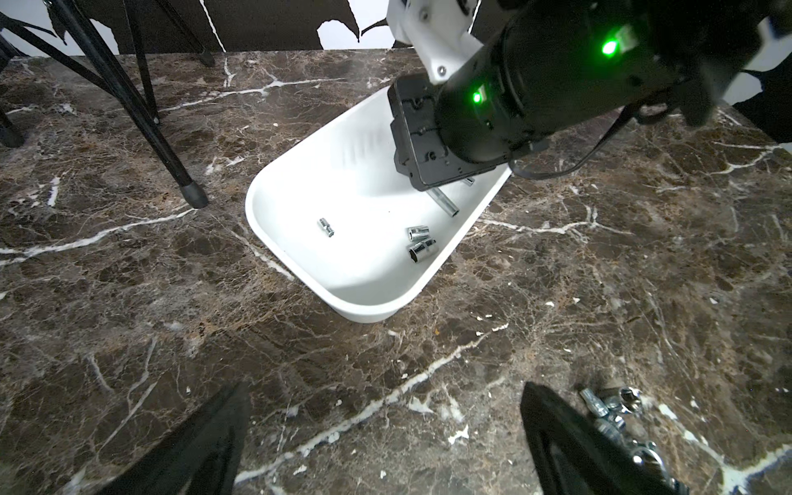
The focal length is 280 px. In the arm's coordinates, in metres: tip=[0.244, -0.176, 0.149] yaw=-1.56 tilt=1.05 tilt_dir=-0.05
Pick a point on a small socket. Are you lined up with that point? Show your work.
Small socket: pixel (416, 232)
Where the gripper would land if lowered straight down: (370, 416)
Error right in the image ≈ 0.043 m
Error up in the image ≈ 0.153 m
Image right, in the arm's axes = (cos(yaw), sin(yaw)) = (cos(-1.56), sin(-1.56)) = (0.011, -1.000)
Image up, in the arm's axes = (-sin(yaw), cos(yaw)) = (1.000, 0.011)
Move = error right · image right + error up · image up = 0.043 · (0.011, -1.000) + 0.153 · (1.000, 0.011) = (0.153, -0.041) m
New position = tip + move = (0.244, -0.176) + (0.153, -0.041) = (0.397, -0.217) m
Distance to move = √(0.153² + (-0.041)²) = 0.158 m
Lined up (within 0.02 m)? 0.158 ≥ 0.02, so no
